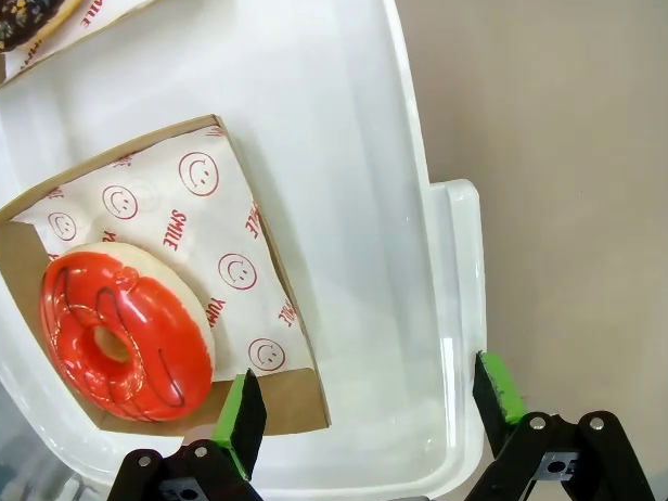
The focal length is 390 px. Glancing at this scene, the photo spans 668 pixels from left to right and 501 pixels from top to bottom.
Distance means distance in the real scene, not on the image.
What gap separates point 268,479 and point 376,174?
0.617ft

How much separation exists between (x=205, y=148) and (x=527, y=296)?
0.499ft

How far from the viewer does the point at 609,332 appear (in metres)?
0.170

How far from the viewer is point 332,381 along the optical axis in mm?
185

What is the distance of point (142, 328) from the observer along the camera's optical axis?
137 millimetres

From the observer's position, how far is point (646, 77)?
12.0 centimetres

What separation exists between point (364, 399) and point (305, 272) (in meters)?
0.076

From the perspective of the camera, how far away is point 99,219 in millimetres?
160

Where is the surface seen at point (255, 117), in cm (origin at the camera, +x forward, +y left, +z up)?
(13.9, 2.9, 4.9)

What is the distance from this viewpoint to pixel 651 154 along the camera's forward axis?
5.24 inches

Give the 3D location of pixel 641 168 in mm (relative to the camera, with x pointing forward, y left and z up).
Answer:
(136, -139, 38)

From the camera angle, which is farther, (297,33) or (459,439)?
(459,439)

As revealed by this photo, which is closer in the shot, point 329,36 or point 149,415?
point 329,36

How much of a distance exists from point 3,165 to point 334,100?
0.574ft

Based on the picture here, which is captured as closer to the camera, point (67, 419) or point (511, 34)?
point (511, 34)

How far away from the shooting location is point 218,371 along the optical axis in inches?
7.33

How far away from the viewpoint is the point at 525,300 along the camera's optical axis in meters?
0.166

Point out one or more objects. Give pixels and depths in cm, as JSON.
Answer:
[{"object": "red donut", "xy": [127, 331], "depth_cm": 13.7}]
